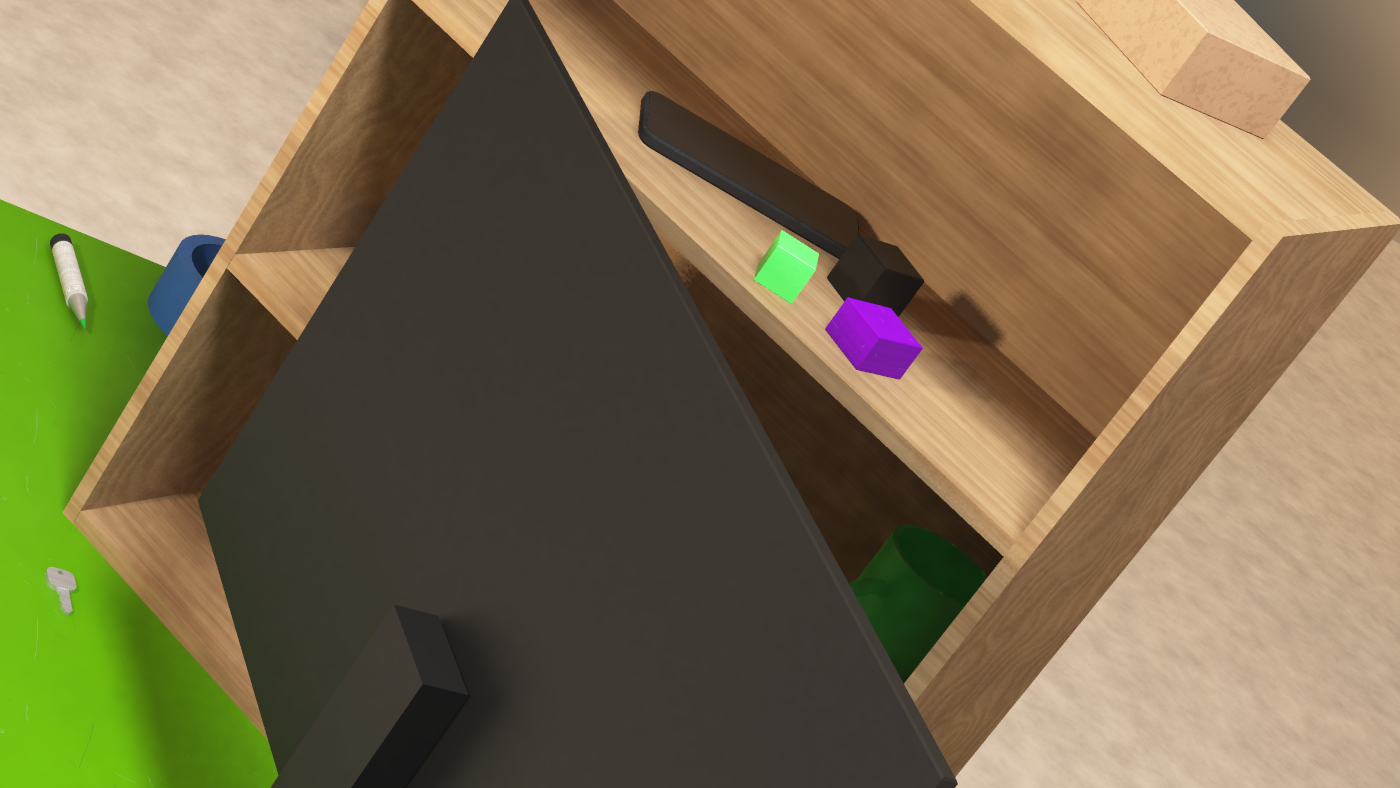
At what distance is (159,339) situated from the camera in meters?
1.947

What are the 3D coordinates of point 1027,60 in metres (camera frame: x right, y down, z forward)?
(0.187, -0.191, 1.571)

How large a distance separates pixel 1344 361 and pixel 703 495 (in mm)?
5156

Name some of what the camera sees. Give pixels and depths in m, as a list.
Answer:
- key (62, 586): 1.644 m
- phone (746, 174): 1.566 m

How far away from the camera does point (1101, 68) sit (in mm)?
1364

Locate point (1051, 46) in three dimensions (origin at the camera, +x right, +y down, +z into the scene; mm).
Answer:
(173, -171, 1350)

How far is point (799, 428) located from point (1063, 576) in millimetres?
253

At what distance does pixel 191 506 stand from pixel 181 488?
0.044 ft

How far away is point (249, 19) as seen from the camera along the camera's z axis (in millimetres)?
4182

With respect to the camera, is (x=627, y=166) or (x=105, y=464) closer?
(x=627, y=166)

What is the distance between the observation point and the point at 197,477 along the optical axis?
1784 millimetres

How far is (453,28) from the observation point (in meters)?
1.530

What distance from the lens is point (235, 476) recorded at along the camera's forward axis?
1520 millimetres

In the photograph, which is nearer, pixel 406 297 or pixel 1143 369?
pixel 406 297

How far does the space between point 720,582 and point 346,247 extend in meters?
0.648

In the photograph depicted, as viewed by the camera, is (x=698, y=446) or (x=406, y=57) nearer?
(x=698, y=446)

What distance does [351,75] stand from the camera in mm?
1579

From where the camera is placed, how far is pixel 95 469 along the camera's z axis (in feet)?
5.557
